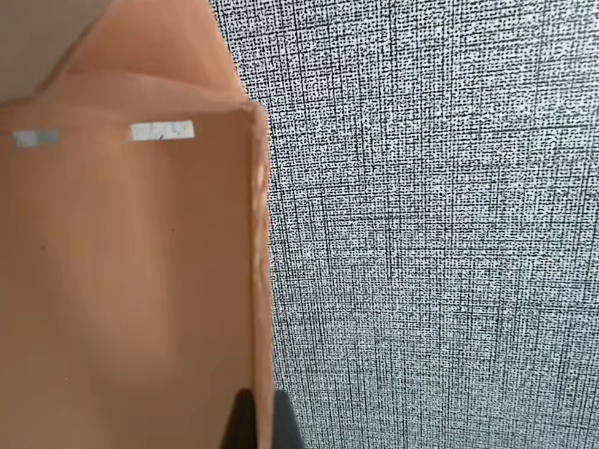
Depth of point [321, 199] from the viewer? That's 453 mm.
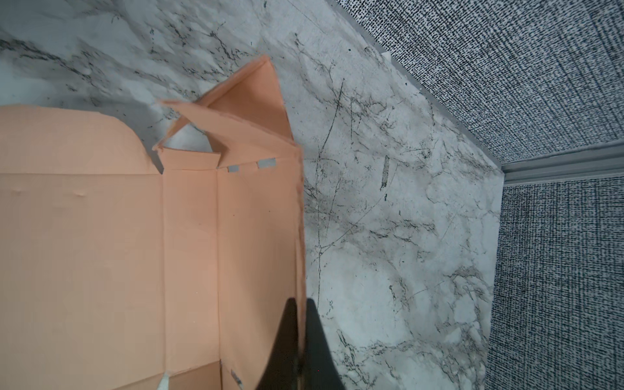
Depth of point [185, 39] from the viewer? That's 196 mm.
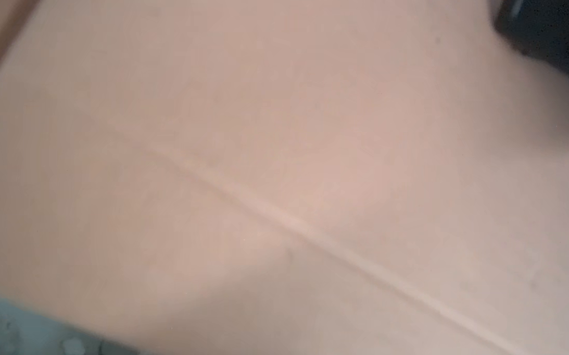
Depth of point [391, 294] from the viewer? That's 72 mm.
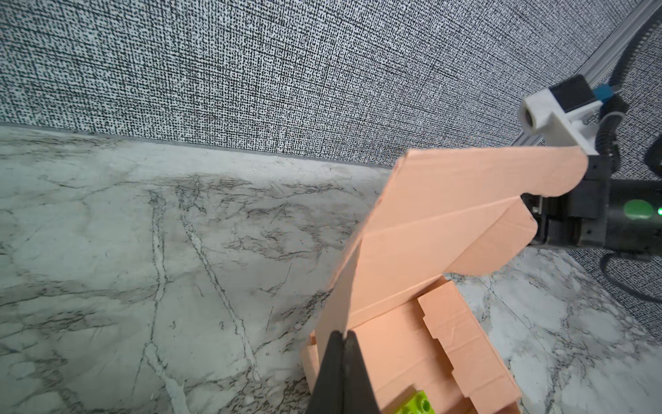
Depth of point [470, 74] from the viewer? That's 458 mm.
